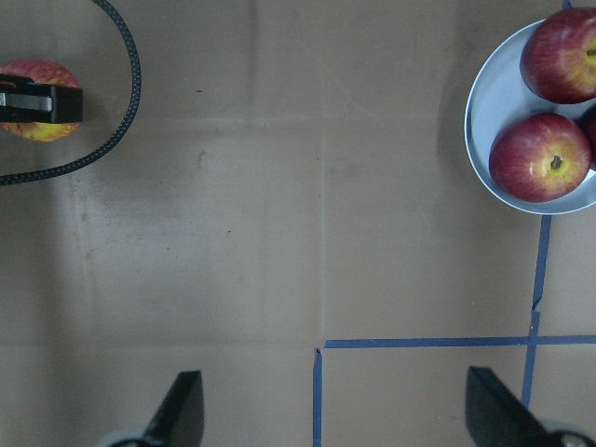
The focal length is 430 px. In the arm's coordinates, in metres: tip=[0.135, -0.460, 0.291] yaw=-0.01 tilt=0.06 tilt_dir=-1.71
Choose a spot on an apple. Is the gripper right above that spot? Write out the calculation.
Apple: pixel (541, 154)
Going straight down, the gripper lands at: (314, 237)
Offset right in the image ≈ 0.189 m
Offset up in the image ≈ 0.082 m
Image right, in the arm's axes = (cos(yaw), sin(yaw)) = (cos(-0.01), sin(-0.01)) = (1.000, -0.010)
Image up, in the arm's axes = (-sin(yaw), cos(yaw)) = (0.010, 1.000)
Move = offset right * image right + offset up * image up = 0.189 * (1.000, -0.010) + 0.082 * (0.010, 1.000) = (0.190, 0.080) m
New position = tip + move = (0.135, -0.460) + (0.190, 0.080) = (0.325, -0.380) m
Length of the move = sqrt(0.190^2 + 0.080^2) = 0.206 m
Lined up (within 0.02 m)? 0.206 >= 0.02, so no
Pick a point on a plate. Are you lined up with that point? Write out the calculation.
Plate: pixel (499, 100)
Going straight down, the gripper lands at: (314, 237)
Offset right in the image ≈ 0.180 m
Offset up in the image ≈ 0.134 m
Image right, in the arm's axes = (cos(yaw), sin(yaw)) = (cos(-0.01), sin(-0.01)) = (1.000, -0.010)
Image up, in the arm's axes = (-sin(yaw), cos(yaw)) = (0.010, 1.000)
Move = offset right * image right + offset up * image up = 0.180 * (1.000, -0.010) + 0.134 * (0.010, 1.000) = (0.181, 0.132) m
New position = tip + move = (0.135, -0.460) + (0.181, 0.132) = (0.316, -0.328) m
Length of the move = sqrt(0.181^2 + 0.132^2) = 0.224 m
Lined up (within 0.02 m)? 0.224 >= 0.02, so no
